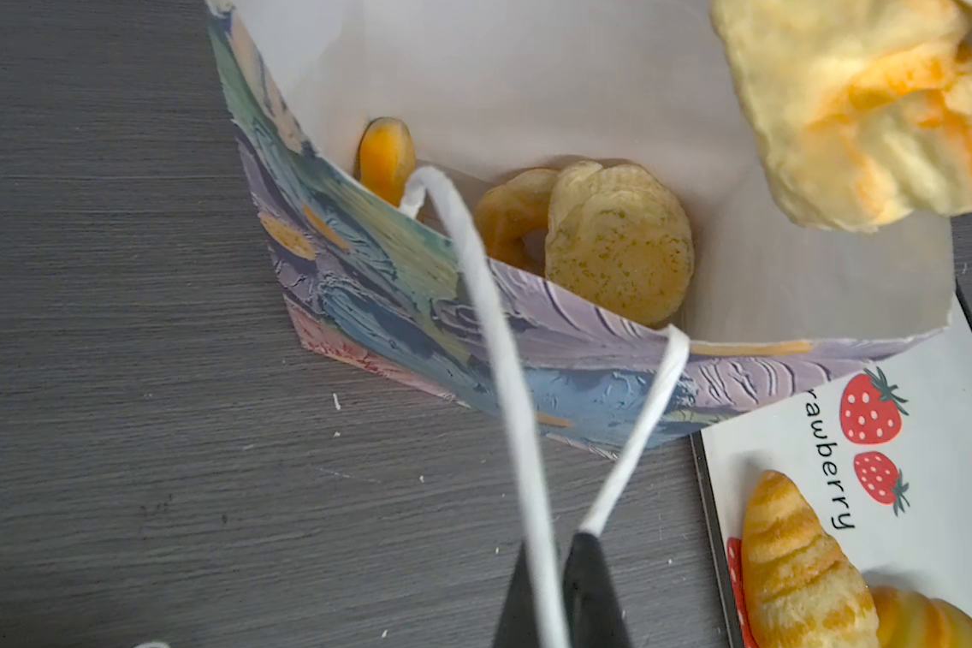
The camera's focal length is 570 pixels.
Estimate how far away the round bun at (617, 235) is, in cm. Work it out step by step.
Physical size ≈ 7.9 cm
Edges: (569, 210), (693, 274)
Size in pixels = √((693 - 569)² + (274 - 210)²) = 140 px
Depth = focal length × physical size / size in pixels = 570 × 7.9 / 140 = 32.2 cm
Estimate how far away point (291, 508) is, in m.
0.319
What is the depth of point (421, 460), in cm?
34.4
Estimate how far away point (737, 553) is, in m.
0.347
